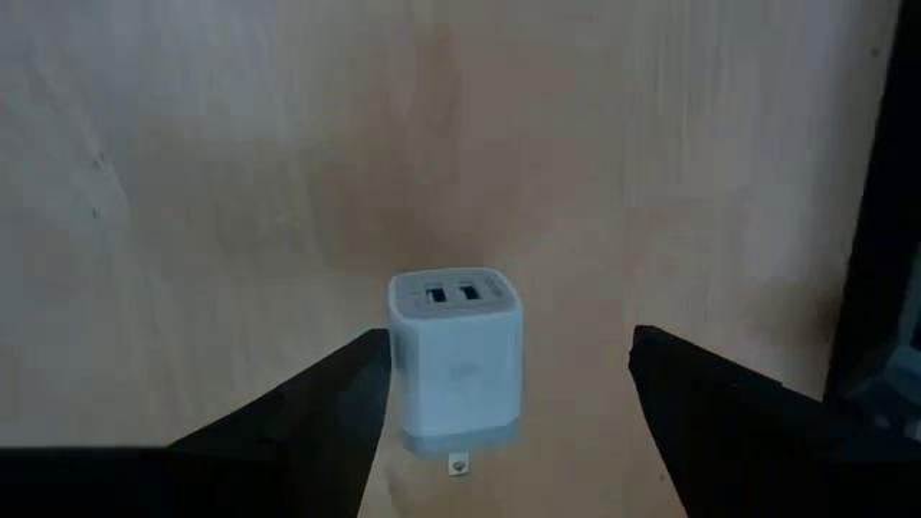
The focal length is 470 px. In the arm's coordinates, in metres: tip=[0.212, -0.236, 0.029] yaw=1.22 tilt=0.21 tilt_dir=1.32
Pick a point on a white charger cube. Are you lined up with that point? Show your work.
White charger cube: pixel (458, 361)
Spot straight below the gripper: (508, 337)
Offset right in the picture: about -0.012 m
Offset up in the picture: about -0.004 m
Picture right, in the arm's axes = (cos(yaw), sin(yaw)) = (cos(1.22), sin(1.22)) = (0.344, 0.939)
Picture up, in the arm's axes = (-sin(yaw), cos(yaw)) = (-0.939, 0.344)
Move = offset right * picture right + offset up * picture up = -0.012 * (0.344, 0.939) + (-0.004) * (-0.939, 0.344) = (0.000, -0.013) m
Target = tip + move = (0.212, -0.236) + (0.000, -0.013) = (0.212, -0.249) m
Length of the move = sqrt(0.000^2 + (-0.013)^2) = 0.013 m
Lined up (within 0.02 m)? 0.013 < 0.02, so yes
